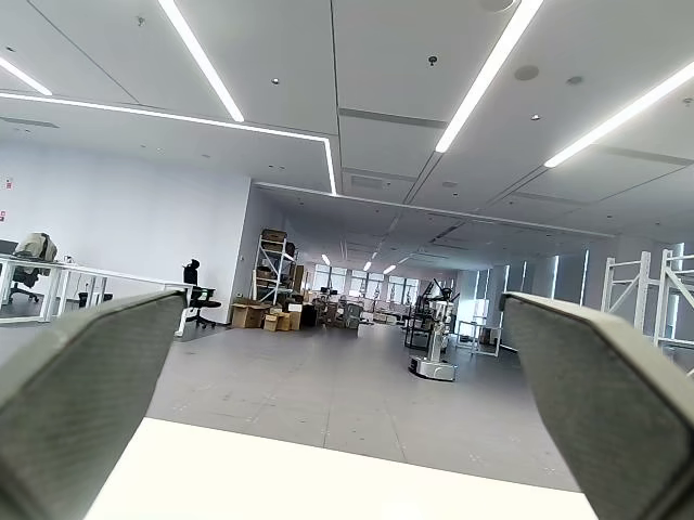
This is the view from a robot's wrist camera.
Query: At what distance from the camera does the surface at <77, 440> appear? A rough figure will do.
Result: It's about 5 cm away.
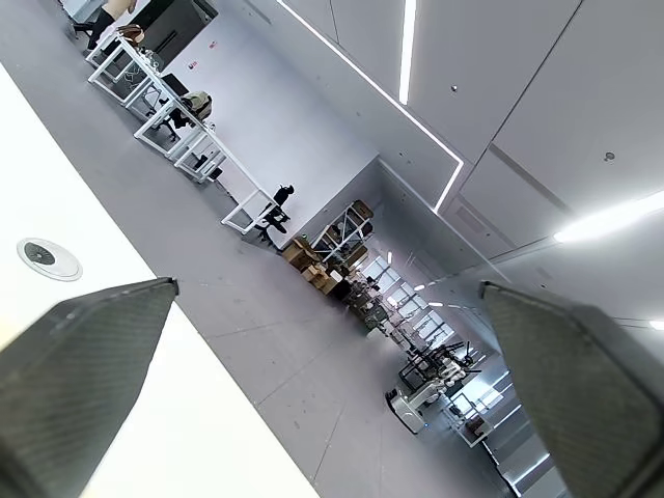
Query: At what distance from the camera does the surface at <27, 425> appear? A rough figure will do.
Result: It's about 5 cm away.
